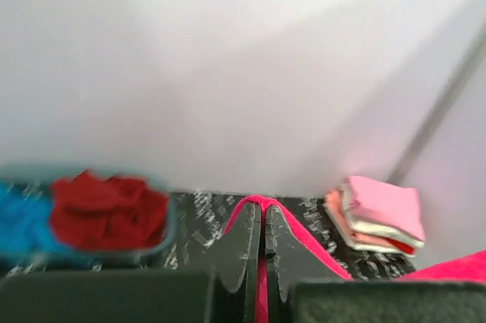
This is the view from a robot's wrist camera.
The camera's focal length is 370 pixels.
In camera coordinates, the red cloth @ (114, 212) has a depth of 27.4 in.
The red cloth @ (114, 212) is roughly 8.2 in across.
